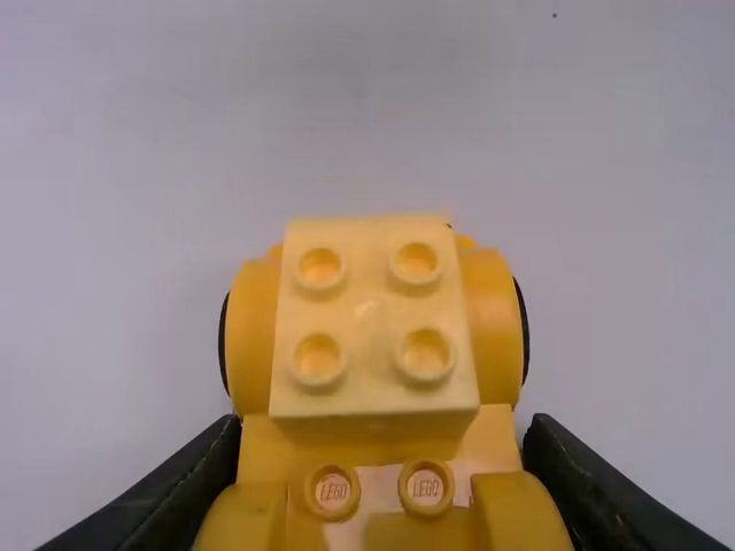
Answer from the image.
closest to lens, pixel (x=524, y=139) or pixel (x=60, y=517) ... pixel (x=60, y=517)
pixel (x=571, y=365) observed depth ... 11.1 cm
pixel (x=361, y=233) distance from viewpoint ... 8.5 cm
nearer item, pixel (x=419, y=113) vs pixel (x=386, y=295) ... pixel (x=386, y=295)
